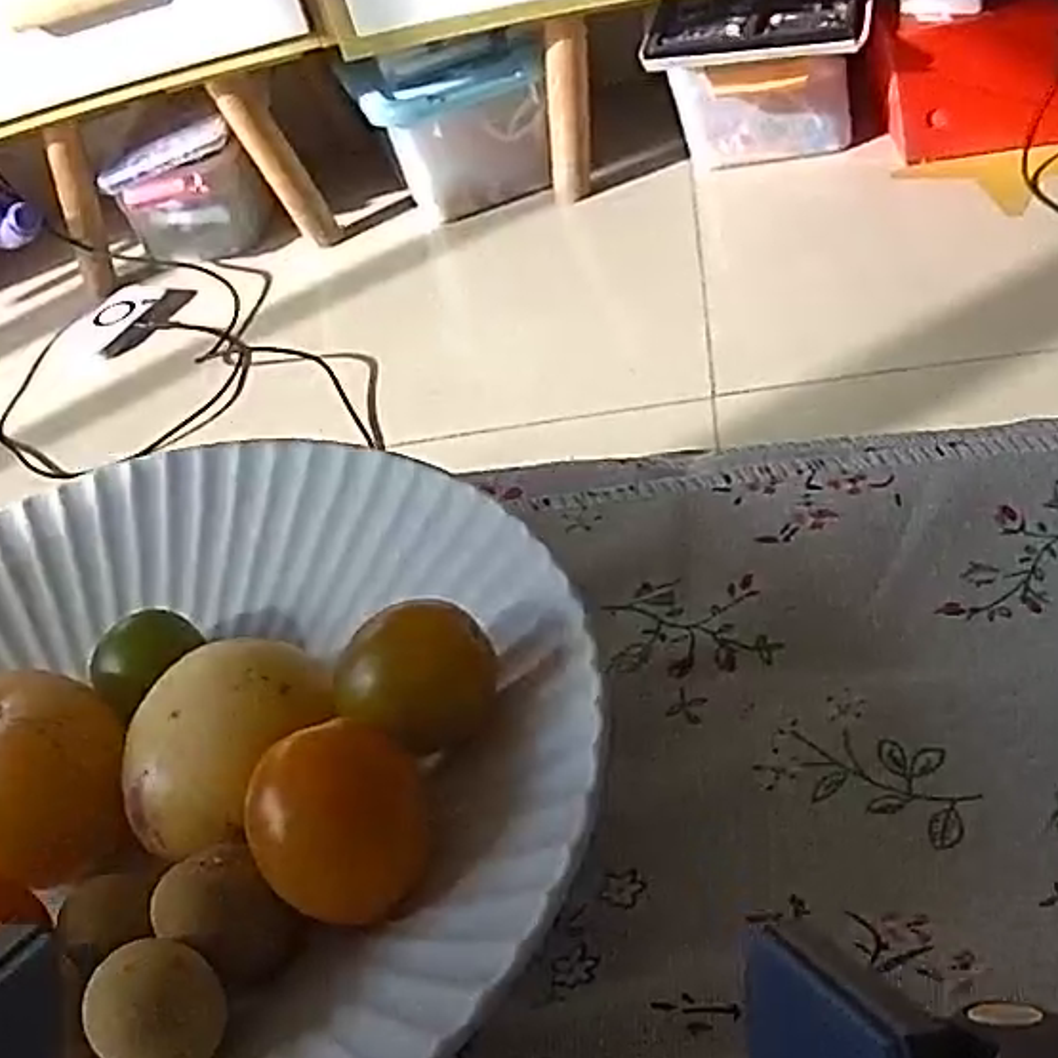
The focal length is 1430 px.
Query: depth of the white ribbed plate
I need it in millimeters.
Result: roughly 328 millimetres
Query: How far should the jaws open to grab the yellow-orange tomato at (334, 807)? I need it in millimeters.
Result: roughly 31 millimetres
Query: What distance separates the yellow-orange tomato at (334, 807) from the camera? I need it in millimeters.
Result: roughly 240 millimetres
